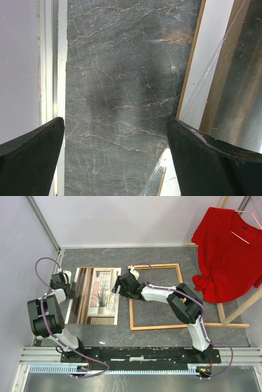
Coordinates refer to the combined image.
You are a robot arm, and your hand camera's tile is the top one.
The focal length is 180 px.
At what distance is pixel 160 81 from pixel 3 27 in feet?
0.611

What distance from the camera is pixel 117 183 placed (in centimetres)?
18.7

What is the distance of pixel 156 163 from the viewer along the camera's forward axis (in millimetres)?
167

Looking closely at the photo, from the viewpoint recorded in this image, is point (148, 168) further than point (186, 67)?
Yes

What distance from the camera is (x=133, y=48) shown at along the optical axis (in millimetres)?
151

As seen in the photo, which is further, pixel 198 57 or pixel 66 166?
pixel 66 166

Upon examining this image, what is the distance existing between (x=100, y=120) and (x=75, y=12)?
0.105 m

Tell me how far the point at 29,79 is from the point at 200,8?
22.5 cm

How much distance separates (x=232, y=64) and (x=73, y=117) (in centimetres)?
15.1

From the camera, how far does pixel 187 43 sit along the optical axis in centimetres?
13.7

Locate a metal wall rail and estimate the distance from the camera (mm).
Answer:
(51, 61), 206 mm

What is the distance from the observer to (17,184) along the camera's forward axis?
0.074 meters

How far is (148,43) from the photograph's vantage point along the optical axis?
0.146 metres

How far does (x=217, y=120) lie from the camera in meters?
0.139

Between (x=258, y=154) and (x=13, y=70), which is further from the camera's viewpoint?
(x=13, y=70)

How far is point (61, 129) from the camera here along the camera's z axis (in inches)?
5.40

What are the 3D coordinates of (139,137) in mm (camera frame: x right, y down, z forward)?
(8, 37, 167)

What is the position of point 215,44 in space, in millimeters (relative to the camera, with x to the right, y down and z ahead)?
(59, -37, 130)
